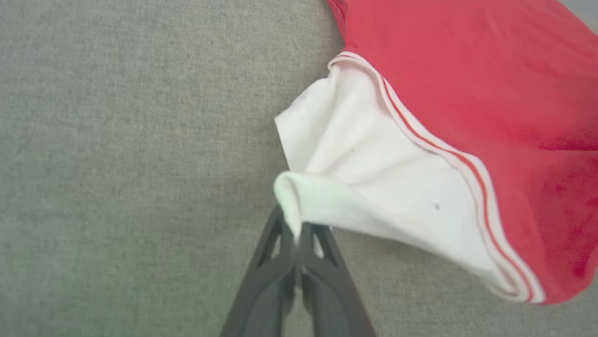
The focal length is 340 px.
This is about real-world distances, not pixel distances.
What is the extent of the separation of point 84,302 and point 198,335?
0.175ft

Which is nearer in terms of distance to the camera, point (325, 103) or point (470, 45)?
point (325, 103)

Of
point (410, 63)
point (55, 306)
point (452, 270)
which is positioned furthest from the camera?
point (410, 63)

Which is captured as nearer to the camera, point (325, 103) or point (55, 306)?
point (55, 306)

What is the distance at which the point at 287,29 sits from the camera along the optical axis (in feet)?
0.801

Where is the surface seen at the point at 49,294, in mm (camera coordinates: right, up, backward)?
(-112, -57, -154)

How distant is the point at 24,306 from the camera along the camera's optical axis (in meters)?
0.150

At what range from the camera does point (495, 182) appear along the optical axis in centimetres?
22.3

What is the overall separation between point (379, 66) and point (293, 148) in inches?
3.94

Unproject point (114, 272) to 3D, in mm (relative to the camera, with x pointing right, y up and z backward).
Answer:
(-86, -48, -162)

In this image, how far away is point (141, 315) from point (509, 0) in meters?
0.407

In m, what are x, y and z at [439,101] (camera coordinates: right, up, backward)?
(0.103, 0.049, -0.247)

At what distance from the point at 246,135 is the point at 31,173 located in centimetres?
11.0

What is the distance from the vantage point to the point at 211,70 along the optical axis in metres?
0.214

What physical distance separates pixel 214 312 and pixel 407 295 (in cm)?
10.3

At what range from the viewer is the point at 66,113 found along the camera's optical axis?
0.184 meters

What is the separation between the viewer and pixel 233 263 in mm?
174

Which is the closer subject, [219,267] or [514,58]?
[219,267]

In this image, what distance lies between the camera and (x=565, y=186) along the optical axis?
0.767 ft

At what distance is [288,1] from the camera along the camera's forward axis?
0.848ft

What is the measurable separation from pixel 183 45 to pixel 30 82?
88mm

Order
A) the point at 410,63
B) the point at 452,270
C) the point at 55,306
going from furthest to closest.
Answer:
the point at 410,63 → the point at 452,270 → the point at 55,306

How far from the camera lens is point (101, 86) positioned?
194 mm
